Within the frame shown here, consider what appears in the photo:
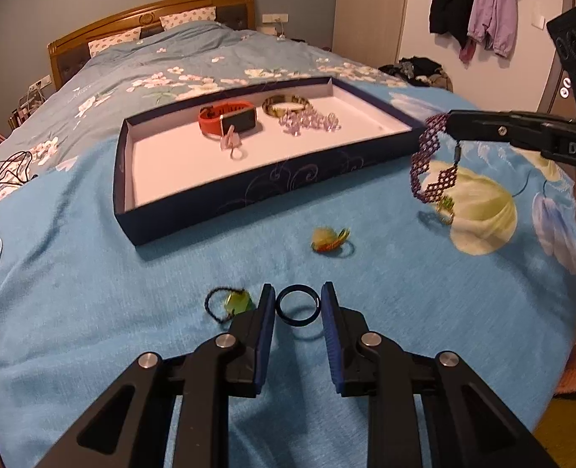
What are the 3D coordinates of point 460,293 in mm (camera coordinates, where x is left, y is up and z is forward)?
(-114, -41, 141)

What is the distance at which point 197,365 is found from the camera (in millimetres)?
67

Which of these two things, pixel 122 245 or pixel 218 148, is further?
pixel 218 148

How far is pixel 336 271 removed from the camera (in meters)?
0.154

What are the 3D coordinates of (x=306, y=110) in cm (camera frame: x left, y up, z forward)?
(-2.2, 14.9, 28.8)

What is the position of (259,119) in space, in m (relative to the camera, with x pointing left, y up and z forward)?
(0.035, 0.135, 0.285)

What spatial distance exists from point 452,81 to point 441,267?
1.809 meters

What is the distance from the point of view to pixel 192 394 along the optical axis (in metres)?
0.056

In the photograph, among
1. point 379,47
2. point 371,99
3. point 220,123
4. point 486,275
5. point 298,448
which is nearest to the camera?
point 298,448

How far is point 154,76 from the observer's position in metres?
0.632

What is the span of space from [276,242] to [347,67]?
93.6 cm

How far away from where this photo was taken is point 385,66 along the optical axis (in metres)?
1.473

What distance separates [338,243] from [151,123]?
0.260 meters

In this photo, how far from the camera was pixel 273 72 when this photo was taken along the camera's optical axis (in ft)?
2.506

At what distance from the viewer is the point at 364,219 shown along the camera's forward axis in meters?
0.184

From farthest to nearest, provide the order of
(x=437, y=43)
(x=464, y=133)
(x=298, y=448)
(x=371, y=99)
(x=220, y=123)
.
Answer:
(x=437, y=43)
(x=371, y=99)
(x=220, y=123)
(x=464, y=133)
(x=298, y=448)

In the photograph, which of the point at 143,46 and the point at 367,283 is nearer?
the point at 367,283

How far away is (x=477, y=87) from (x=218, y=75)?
4.987ft

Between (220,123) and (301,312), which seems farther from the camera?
(220,123)

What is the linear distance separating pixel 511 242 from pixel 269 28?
251.4 cm

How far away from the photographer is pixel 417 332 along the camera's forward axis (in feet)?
0.415

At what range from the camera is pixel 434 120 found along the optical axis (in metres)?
0.137

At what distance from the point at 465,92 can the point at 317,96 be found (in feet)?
5.166
